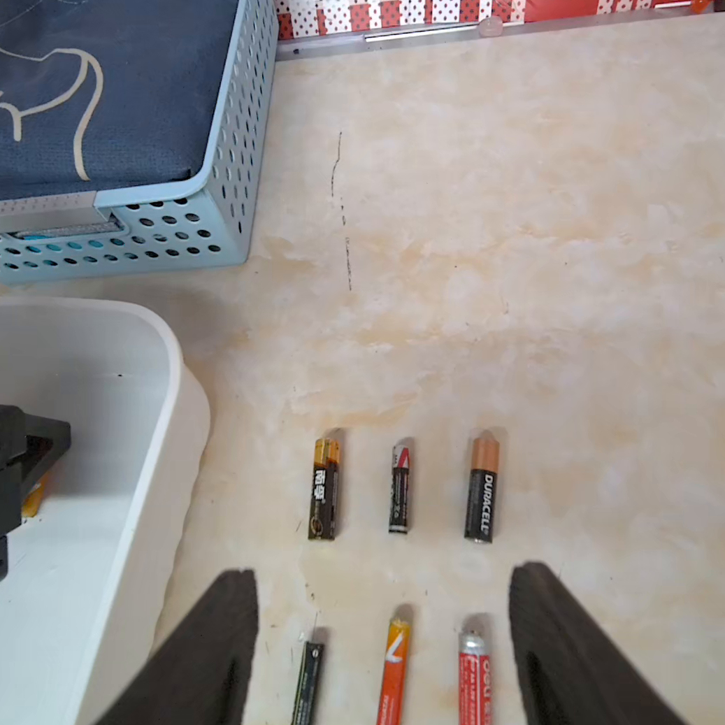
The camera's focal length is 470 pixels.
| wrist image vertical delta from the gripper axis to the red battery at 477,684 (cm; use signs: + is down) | 14 |
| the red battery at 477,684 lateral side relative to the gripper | right |
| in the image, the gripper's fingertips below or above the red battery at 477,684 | above |
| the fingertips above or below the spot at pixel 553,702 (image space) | above |
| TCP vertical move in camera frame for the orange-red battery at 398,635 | down |
